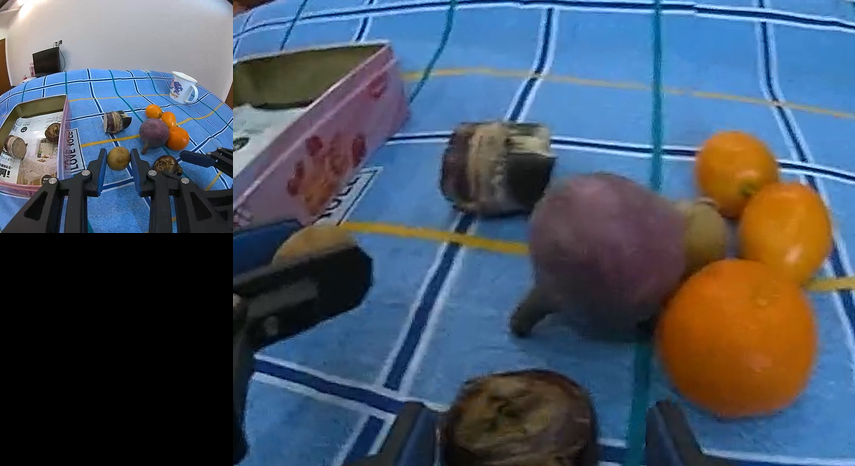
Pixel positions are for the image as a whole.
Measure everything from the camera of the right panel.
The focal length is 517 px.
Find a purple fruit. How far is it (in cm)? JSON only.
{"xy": [606, 248], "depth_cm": 14.0}
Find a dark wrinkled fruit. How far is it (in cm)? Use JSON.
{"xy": [518, 437], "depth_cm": 11.0}
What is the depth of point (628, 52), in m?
0.321
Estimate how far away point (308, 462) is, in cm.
13.8
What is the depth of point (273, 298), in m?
0.110
